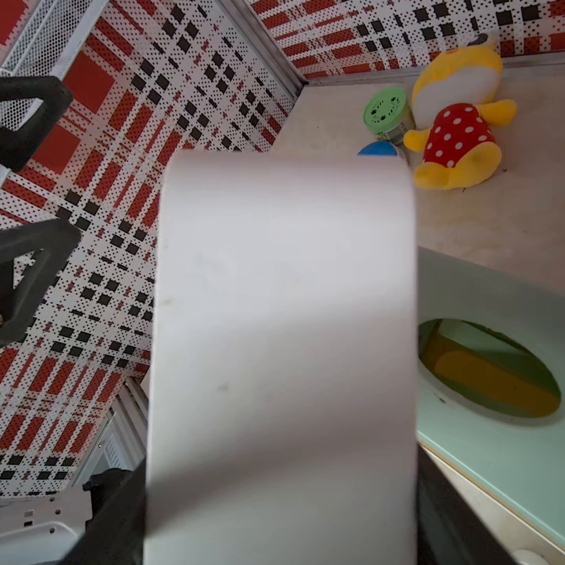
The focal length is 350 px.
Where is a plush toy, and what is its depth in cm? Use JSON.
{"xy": [454, 109], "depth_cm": 43.3}
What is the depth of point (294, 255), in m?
0.073
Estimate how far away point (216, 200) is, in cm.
7.4
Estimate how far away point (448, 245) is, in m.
0.440
